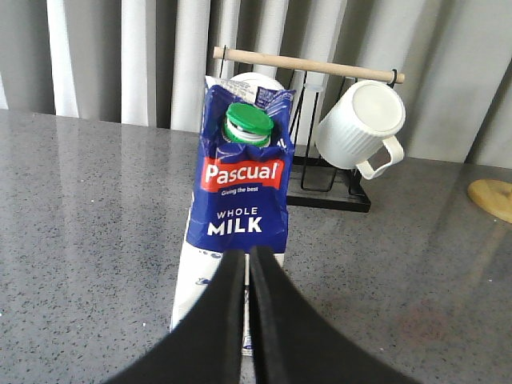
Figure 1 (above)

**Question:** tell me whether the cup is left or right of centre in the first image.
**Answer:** Right

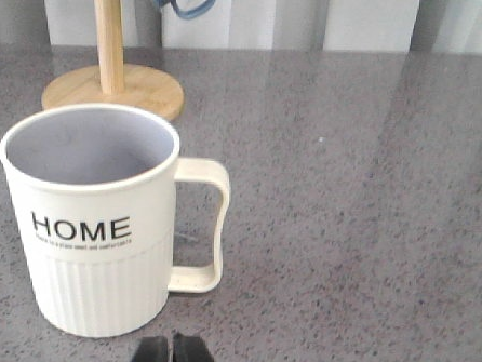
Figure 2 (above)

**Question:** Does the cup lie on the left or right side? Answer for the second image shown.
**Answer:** Left

